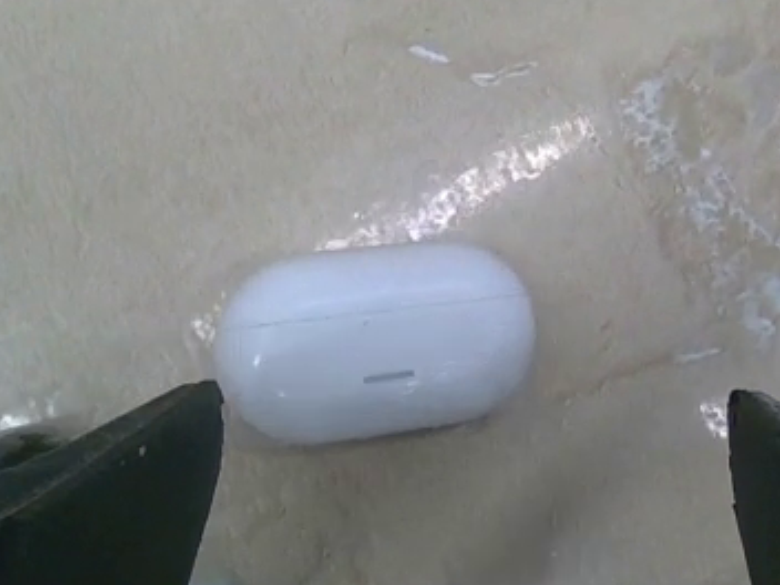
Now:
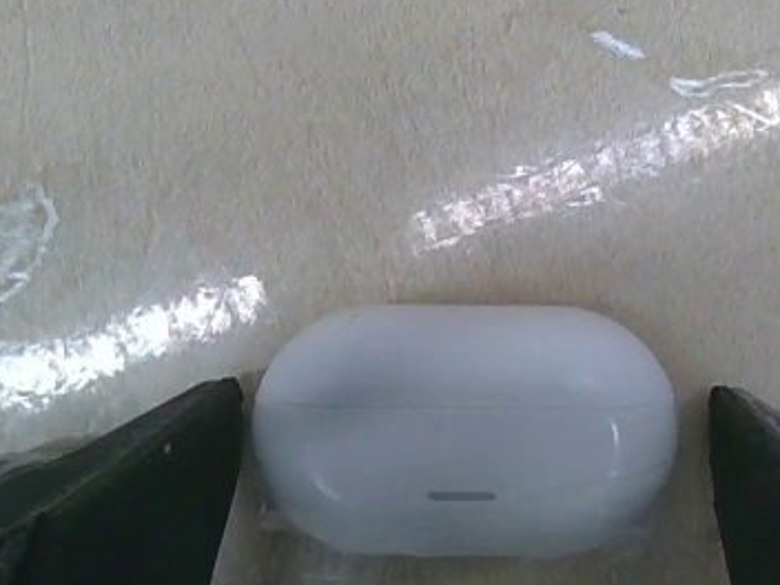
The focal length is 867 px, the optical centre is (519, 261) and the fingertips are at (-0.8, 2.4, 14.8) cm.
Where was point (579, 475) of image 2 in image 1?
[470, 349]
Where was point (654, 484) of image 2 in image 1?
[524, 351]
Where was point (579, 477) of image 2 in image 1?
[471, 351]
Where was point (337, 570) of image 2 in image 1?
[282, 485]
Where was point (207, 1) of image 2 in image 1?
[100, 52]
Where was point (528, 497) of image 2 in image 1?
[437, 371]
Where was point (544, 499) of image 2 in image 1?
[449, 371]
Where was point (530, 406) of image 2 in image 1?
[425, 307]
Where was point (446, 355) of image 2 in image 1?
[358, 277]
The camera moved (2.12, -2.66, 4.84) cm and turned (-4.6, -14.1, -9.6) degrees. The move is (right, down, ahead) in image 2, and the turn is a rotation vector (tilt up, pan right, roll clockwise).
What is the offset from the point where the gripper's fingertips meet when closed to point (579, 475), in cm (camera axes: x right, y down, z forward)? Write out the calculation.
In image 1: (470, 349)
Lens distortion: small
Without the rotation = (470, 349) rotated by (4.6, 14.1, 9.6) degrees = (676, 288)
Disparity in y = 288 - 475 = -187 px
Pixels from centre = 288 - 261 = 27 px
Depth = (focal length * move down - pixels from centre * move ahead) / disparity = (867 * (-2.66) - 27 * 4.84) / (-187) = (-2306.22 - 130.68) / (-187) = -2436.9 / (-187) = 13.0 cm
Right of the camera = (x - centre x) * depth / focal length = (579 - 519) * 13.0 / 867 = 0.9 cm
Down from the camera = (y - centre y) * depth / focal length = (475 - 261) * 13.0 / 867 = 3.2 cm
From the fingertips = (right, down, depth) - fingertips = (0.9, 3.2, 13.0) - (-0.8, 2.4, 14.8) = (1.7, 0.8, -1.8) cm
Between the fingers? yes
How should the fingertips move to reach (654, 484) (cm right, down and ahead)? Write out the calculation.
In image 1: (524, 351)
Lens distortion: small
Without the rotation = (524, 351) rotated by (4.6, 14.1, 9.6) degrees = (731, 301)
Disparity in y = 301 - 484 = -183 px
Pixels from centre = 301 - 261 = 40 px
Depth = (focal length * move down - pixels from centre * move ahead) / disparity = (867 * (-2.66) - 40 * 4.84) / (-183) = (-2306.22 - 193.6) / (-183) = -2499.82 / (-183) = 13.7 cm
Right of the camera = (x - centre x) * depth / focal length = (654 - 519) * 13.7 / 867 = 2.1 cm
Down from the camera = (y - centre y) * depth / focal length = (484 - 261) * 13.7 / 867 = 3.5 cm
From the fingertips = (right, down, depth) - fingertips = (2.1, 3.5, 13.7) - (-0.8, 2.4, 14.8) = (2.9, 1.1, -1.1) cm
Between the fingers? maybe
